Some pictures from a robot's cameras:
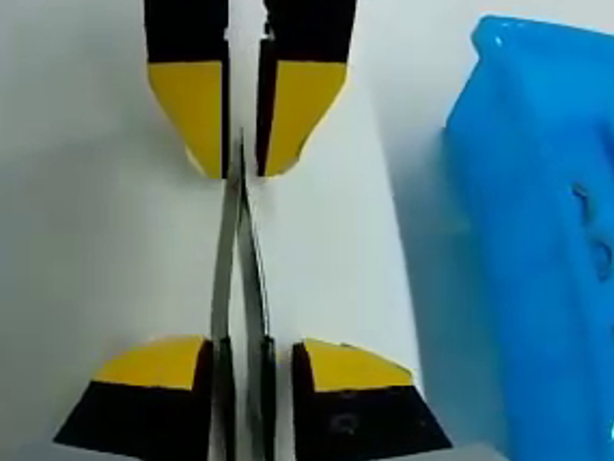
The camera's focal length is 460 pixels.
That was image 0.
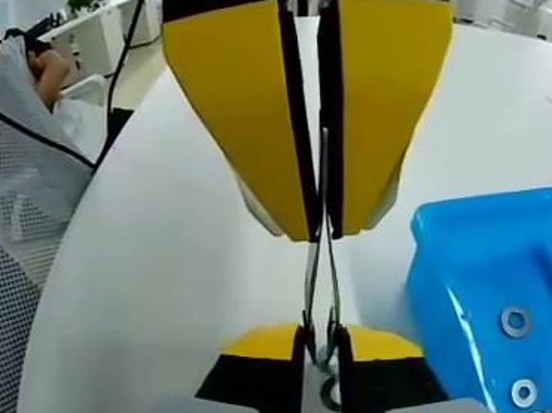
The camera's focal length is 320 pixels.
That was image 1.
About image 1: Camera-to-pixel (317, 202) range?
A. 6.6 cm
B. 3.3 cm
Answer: A
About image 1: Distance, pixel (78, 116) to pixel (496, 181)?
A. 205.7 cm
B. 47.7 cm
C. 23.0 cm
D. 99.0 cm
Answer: D
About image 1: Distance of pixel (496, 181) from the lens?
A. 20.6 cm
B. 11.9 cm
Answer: A
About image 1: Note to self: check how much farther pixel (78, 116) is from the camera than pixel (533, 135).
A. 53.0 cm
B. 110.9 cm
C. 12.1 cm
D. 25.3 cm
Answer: A
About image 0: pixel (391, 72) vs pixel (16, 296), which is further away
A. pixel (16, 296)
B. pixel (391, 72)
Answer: B
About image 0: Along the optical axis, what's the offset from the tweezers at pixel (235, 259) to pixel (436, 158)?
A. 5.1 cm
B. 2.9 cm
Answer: B
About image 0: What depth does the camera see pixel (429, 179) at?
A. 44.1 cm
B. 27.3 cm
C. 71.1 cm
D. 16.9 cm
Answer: D
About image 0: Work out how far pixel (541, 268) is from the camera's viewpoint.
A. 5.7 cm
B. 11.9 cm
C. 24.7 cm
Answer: B
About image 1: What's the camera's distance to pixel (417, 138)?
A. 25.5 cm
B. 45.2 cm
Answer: A
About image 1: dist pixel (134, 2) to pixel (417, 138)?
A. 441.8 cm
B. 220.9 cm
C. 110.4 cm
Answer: A
